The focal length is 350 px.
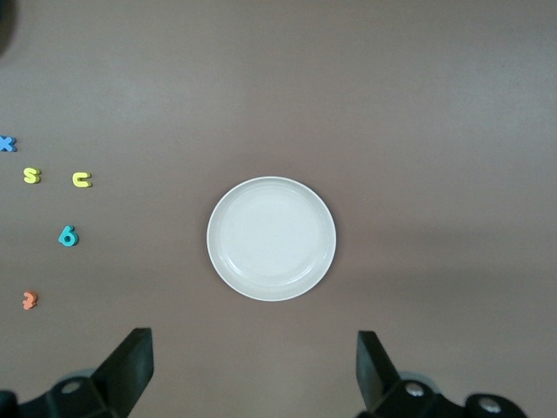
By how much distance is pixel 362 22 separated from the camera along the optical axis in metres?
0.500

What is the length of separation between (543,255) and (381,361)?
0.578 meters

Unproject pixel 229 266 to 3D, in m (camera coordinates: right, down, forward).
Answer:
(-0.079, 0.092, 0.559)

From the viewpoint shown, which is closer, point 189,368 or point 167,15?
point 167,15

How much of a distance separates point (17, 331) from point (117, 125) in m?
0.408

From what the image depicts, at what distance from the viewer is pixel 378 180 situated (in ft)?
1.765

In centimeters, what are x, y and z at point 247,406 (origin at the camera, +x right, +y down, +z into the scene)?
(-5.5, 35.1, 61.2)

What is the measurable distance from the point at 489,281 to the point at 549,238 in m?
0.113

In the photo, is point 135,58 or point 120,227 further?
point 120,227

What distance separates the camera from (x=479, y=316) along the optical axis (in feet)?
1.863

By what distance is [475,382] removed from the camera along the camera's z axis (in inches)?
23.09

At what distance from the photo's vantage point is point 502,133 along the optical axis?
51.9 centimetres

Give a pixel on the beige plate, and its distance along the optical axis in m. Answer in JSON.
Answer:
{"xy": [271, 240], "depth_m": 0.556}

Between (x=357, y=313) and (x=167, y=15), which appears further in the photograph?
(x=357, y=313)

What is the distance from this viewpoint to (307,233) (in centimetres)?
55.0

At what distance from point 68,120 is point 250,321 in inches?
16.96

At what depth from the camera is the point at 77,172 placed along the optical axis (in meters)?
0.553

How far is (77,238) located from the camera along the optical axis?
0.571 m
